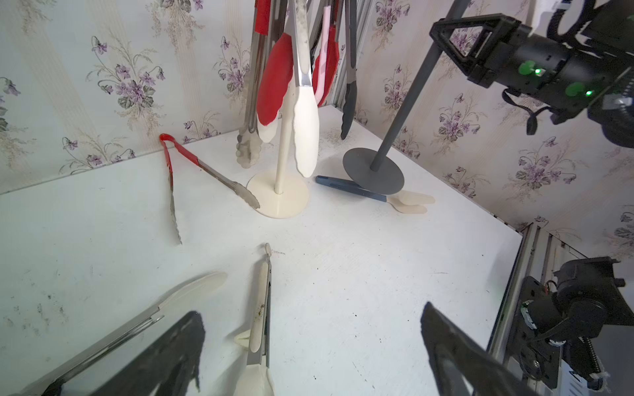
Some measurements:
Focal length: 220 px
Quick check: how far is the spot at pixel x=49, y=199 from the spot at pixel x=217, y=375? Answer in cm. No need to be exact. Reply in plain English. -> They're about 41 centimetres apart.
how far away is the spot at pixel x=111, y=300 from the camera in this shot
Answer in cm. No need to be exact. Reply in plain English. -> Roughly 31 centimetres.
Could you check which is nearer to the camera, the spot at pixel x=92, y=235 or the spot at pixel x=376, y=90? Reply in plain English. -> The closer one is the spot at pixel x=92, y=235.
